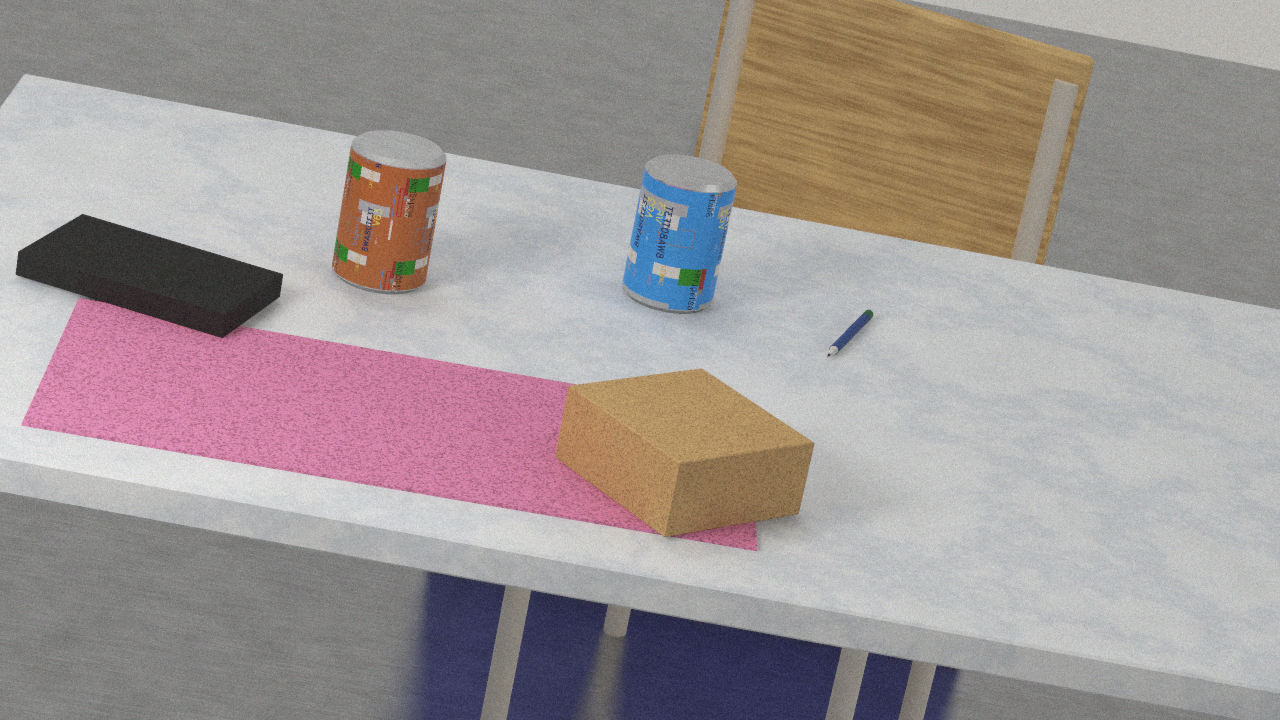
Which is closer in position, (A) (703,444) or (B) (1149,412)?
(A) (703,444)

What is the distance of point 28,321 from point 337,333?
0.230 metres

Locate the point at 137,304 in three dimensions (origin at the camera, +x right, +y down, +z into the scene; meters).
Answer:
(-0.367, -0.041, 2.400)

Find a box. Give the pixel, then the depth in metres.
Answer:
[150,275], 2.419 metres

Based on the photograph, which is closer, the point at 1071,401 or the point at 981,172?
the point at 1071,401

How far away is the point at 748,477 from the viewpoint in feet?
7.350

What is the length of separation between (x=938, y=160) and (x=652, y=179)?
1.130 metres

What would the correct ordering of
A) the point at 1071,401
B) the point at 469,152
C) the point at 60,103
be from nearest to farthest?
the point at 1071,401, the point at 60,103, the point at 469,152

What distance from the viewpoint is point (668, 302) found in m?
2.598

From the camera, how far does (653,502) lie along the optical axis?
2219 mm

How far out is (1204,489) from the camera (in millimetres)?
2473

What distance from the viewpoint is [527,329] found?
251.8 centimetres

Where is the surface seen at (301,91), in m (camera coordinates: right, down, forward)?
(-0.582, -0.461, 5.644)

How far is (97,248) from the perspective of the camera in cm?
244.9

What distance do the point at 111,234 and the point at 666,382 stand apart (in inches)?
18.17

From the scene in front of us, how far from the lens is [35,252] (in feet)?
7.937

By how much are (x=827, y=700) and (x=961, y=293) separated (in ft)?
4.078

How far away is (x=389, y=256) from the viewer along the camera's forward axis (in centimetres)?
251.4
